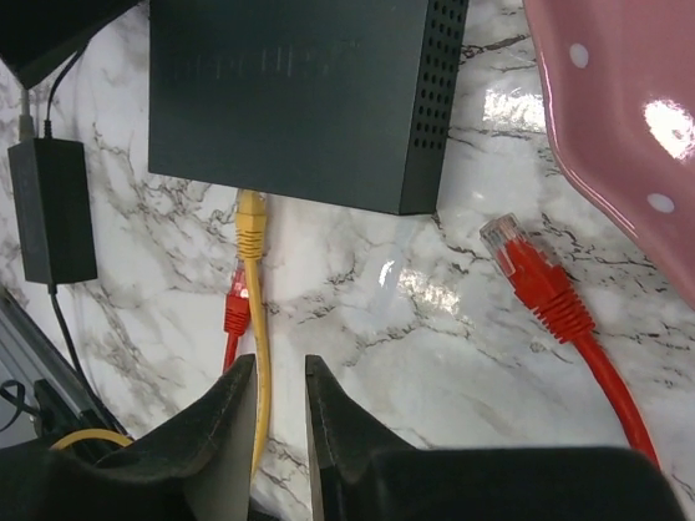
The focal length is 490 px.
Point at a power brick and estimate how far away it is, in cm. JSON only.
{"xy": [54, 212], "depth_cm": 35.2}
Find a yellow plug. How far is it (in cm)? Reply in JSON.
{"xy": [253, 212], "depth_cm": 22.4}
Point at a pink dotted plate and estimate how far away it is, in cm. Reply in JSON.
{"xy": [633, 125], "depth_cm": 12.5}
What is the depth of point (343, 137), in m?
0.171
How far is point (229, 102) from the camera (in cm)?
20.8
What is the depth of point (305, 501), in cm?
25.1
